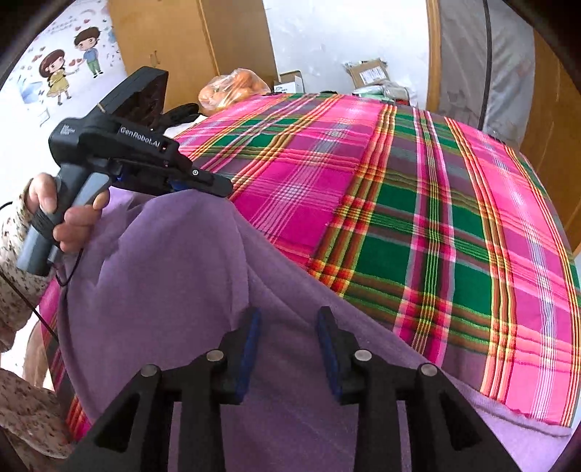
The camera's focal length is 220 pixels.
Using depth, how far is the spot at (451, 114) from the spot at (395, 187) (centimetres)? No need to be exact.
153 cm.
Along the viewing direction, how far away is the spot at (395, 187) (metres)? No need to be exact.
0.19 m.
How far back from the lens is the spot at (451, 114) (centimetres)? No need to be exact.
97 cm.
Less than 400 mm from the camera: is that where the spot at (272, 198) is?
Yes.
